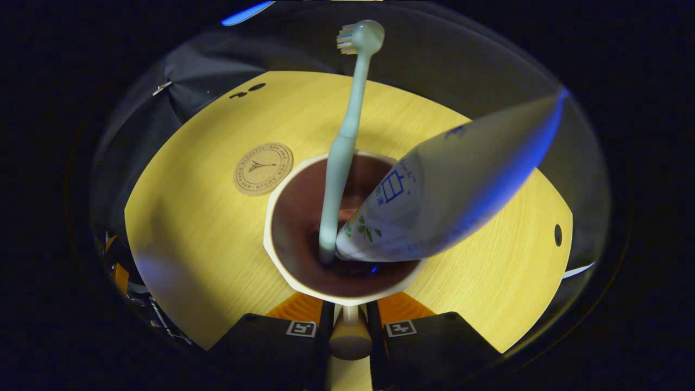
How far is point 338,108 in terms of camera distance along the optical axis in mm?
270

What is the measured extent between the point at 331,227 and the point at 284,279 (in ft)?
0.357

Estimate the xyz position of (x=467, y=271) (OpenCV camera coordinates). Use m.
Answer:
(0.137, 0.094, 0.152)

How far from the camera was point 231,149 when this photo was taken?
249mm

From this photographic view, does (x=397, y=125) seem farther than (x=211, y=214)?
Yes

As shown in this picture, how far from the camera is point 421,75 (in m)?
0.224

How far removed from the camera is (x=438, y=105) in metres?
0.273

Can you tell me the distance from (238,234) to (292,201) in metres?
0.146

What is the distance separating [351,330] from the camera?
6.3 centimetres

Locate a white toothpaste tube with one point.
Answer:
(450, 184)

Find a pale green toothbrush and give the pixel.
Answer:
(348, 130)

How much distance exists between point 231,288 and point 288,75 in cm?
59.1

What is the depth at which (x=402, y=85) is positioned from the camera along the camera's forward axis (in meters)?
0.283

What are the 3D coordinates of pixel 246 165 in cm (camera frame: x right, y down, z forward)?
(-15.4, -6.0, 22.7)

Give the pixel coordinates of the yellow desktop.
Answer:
(196,233)

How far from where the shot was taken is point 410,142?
231 mm

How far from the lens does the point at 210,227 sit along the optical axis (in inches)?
7.43

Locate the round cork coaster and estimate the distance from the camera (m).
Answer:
[263, 168], 0.223 m

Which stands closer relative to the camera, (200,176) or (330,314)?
(330,314)

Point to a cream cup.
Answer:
(282, 260)

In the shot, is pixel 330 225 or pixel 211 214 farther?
pixel 211 214

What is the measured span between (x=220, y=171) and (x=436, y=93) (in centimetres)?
42.6
